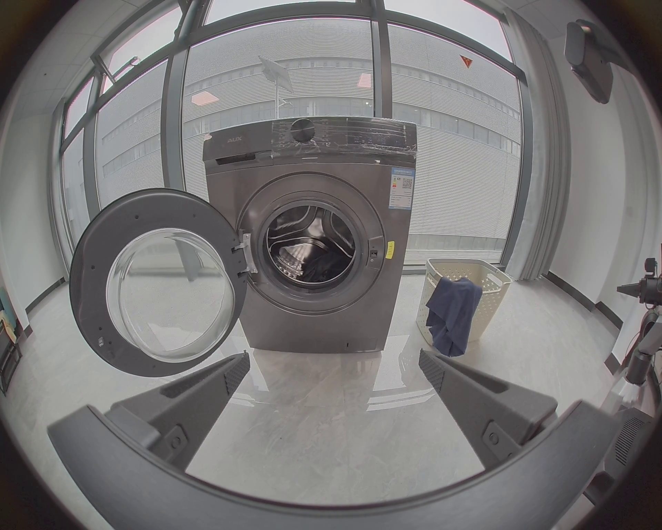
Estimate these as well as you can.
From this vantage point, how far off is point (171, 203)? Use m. 0.284m from the camera.
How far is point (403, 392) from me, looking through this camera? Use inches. Looks like 21.5in.
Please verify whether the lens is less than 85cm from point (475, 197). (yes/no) No
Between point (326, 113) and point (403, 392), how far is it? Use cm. It comes to 153.5cm.
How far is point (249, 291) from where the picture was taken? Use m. About 0.580m.
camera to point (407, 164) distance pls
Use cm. Estimated at 40.9cm.
